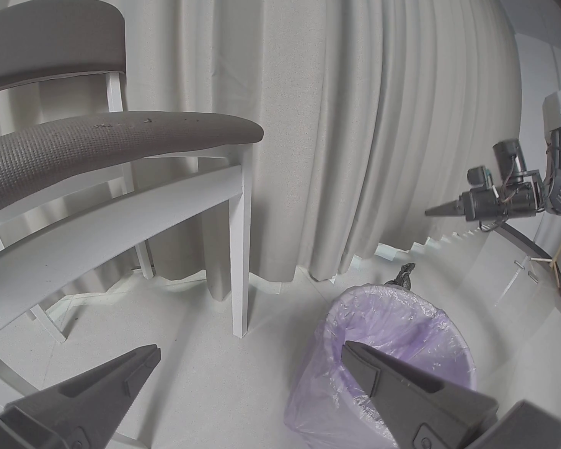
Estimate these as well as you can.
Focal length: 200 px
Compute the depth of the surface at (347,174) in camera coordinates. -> The distance between the lens and the surface at (347,174) is 48.4 cm.
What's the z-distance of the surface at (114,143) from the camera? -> Measured from the camera, the surface at (114,143) is 8.2 cm away.
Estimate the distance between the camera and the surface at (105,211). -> From the lens, the surface at (105,211) is about 10.3 cm away.
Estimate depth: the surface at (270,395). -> The photo places the surface at (270,395) at a depth of 30.9 cm.
